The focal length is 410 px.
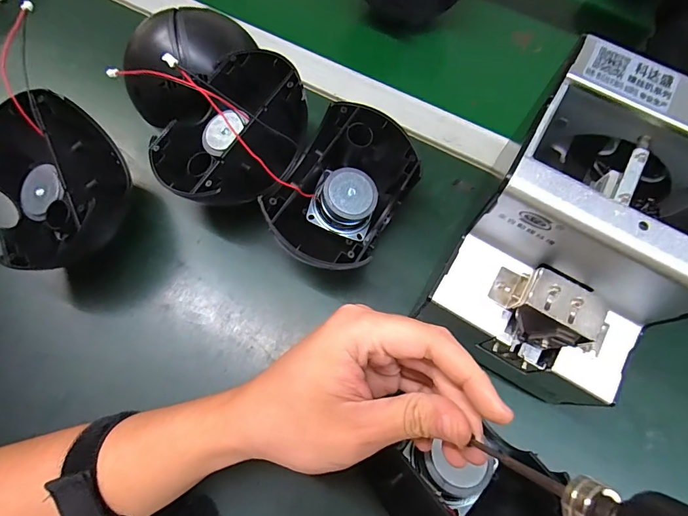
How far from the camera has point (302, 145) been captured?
330 millimetres

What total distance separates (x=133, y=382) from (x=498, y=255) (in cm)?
28.2

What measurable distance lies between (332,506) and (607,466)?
0.205 m

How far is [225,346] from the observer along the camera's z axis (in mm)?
318

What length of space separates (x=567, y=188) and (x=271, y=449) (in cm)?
20.0

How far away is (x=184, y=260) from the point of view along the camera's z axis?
0.340 metres

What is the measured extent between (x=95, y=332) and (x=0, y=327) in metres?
0.072

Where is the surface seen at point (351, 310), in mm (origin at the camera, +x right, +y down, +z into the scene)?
(4, 26, 200)

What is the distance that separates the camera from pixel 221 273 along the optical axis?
0.338 meters

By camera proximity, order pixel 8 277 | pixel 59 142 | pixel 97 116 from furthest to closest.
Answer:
pixel 97 116 > pixel 8 277 > pixel 59 142

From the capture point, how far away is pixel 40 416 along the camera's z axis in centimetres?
30.0

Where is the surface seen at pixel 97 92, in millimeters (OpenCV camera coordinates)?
(-244, -164, 401)

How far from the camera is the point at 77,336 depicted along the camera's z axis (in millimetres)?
319

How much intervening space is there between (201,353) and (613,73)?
332 millimetres

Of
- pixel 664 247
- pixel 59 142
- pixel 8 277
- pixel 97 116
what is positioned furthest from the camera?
pixel 97 116

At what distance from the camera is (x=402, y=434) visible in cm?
19.0

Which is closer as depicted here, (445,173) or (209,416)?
(209,416)

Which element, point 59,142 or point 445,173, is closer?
point 59,142

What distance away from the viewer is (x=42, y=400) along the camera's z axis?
30.3 cm

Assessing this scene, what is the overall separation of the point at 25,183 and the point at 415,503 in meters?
0.358

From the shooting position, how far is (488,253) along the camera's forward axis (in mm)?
267

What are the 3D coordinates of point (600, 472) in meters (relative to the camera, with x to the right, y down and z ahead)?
(0.189, 0.158, 0.298)

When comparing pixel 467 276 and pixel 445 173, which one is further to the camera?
pixel 445 173
